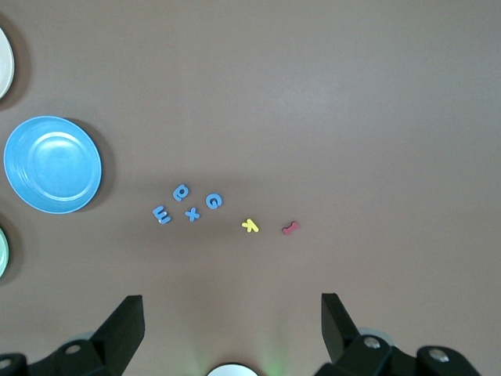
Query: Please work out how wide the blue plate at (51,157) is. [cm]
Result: Approximately 19.8 cm.
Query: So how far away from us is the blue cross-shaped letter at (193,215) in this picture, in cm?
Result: Approximately 63.9 cm.
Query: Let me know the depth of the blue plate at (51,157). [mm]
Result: Approximately 621 mm.
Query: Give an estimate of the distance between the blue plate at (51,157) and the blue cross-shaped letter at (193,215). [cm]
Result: Approximately 31.7 cm.
